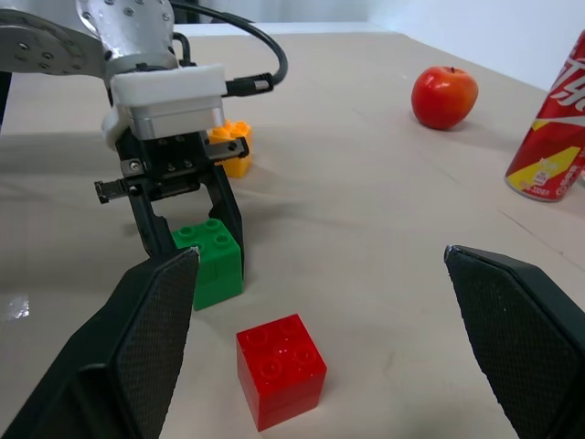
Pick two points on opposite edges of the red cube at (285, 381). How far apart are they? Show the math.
True size ~ 4.5 cm
Endpoints: (265, 324), (297, 415)
Size in pixels = sqrt((297 - 265)**2 + (415 - 324)**2) = 96 px
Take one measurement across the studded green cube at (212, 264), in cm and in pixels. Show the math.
True size ~ 4.7 cm
Endpoints: (201, 224), (223, 300)
Size in pixels = sqrt((223 - 201)**2 + (300 - 224)**2) = 79 px
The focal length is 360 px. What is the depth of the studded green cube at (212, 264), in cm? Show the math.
Distance = focal length * true size / size in pixels = 360 * 4.7 / 79 = 21.4 cm
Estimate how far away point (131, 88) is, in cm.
15.2
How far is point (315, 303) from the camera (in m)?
0.221
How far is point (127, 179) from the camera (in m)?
0.206
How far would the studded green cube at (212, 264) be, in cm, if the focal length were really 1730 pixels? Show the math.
Distance = focal length * true size / size in pixels = 1730 * 4.7 / 79 = 102.9 cm
